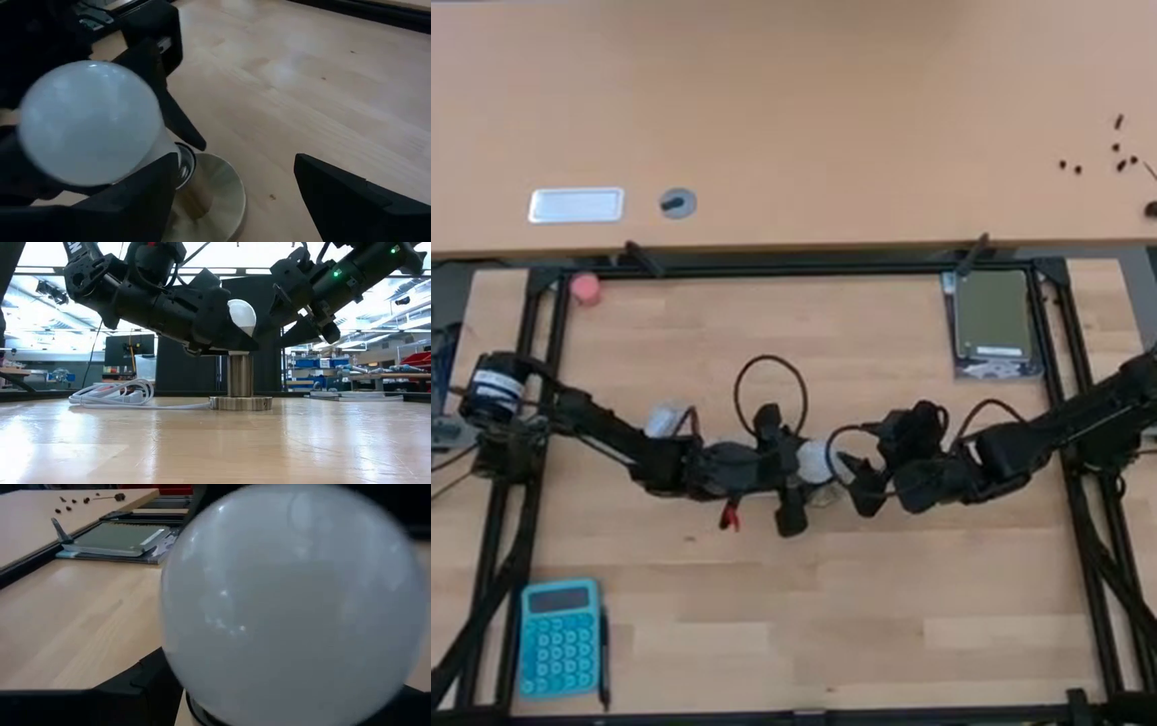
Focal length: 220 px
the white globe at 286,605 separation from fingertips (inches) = 2.3
